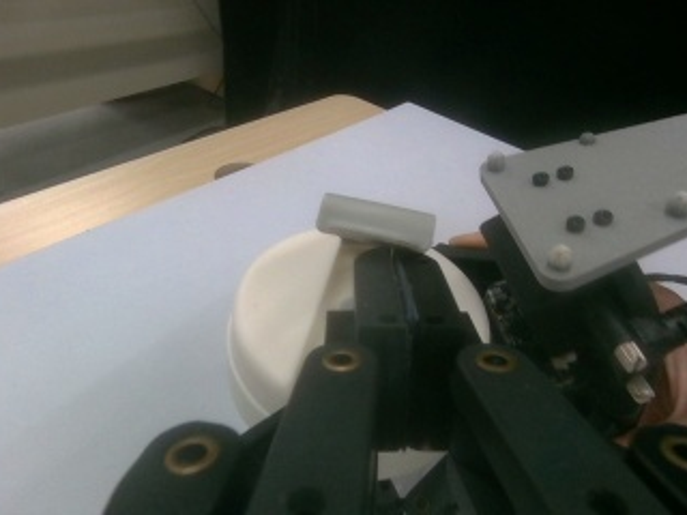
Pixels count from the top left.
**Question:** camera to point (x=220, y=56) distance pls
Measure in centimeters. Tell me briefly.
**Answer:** Measured from the camera, point (x=220, y=56) is 173.1cm away.

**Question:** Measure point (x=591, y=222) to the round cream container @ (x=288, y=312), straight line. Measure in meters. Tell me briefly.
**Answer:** Straight-line distance, point (x=591, y=222) to the round cream container @ (x=288, y=312): 0.079m.

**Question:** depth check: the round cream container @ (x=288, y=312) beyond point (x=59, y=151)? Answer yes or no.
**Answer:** no

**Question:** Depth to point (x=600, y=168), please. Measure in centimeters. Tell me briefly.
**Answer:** Measured from the camera, point (x=600, y=168) is 12.6cm away.

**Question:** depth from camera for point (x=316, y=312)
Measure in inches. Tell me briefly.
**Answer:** Along the camera's viewing axis, point (x=316, y=312) is 4.8in out.

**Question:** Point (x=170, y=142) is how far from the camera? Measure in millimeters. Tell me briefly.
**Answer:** In this image, the depth of point (x=170, y=142) is roughly 1769mm.

